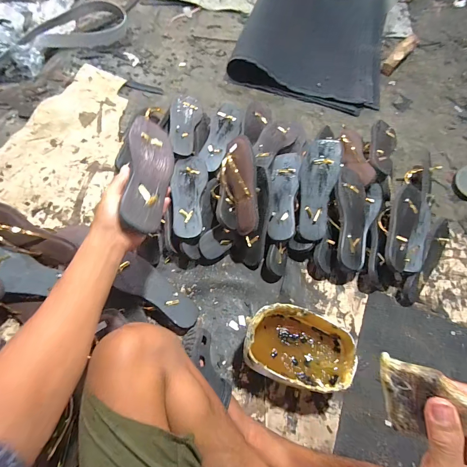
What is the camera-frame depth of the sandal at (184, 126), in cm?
78.3
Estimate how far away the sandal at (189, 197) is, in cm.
68.8
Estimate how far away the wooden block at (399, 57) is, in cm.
109.7
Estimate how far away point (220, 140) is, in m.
0.776
